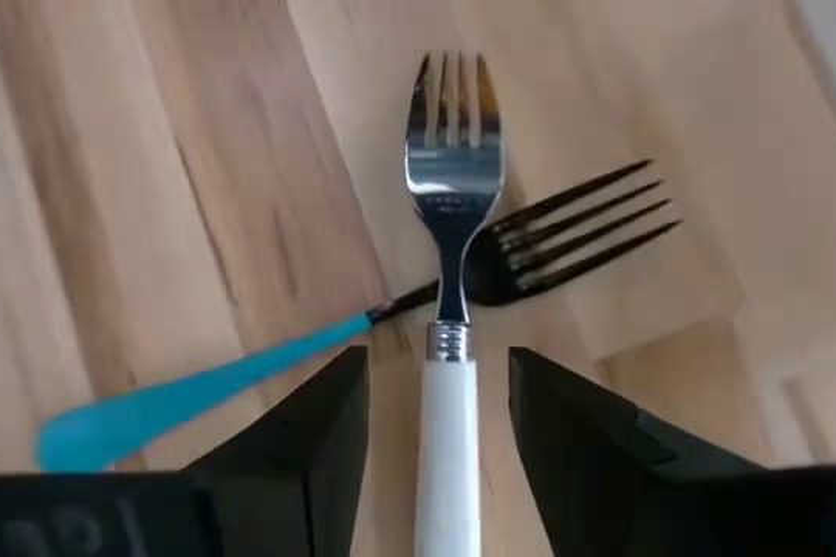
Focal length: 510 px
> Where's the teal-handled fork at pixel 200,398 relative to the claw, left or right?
Left.
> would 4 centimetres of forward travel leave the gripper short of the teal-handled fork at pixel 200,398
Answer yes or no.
No.
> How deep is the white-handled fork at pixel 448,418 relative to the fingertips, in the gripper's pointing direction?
Approximately 1.0 centimetres.
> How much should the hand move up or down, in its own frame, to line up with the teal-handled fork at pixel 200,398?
2.2 centimetres down.
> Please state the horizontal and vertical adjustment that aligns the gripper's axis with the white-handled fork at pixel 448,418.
0.3 centimetres right, then 2.1 centimetres down.
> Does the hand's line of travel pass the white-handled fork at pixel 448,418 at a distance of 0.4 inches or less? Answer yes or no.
No.
